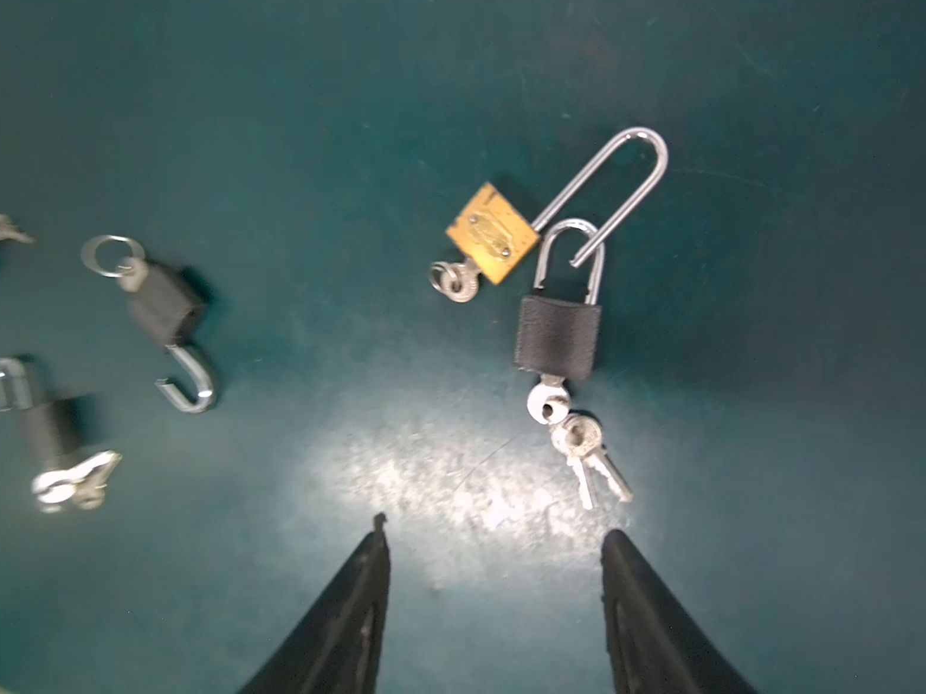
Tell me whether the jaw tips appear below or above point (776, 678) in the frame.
Above
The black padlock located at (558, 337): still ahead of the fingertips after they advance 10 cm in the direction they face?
Nope
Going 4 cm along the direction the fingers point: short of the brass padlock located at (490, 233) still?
Yep
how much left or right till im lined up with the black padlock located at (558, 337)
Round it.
Right 3 cm
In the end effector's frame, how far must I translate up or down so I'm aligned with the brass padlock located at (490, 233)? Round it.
Up 5 cm
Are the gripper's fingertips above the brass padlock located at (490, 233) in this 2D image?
Nope
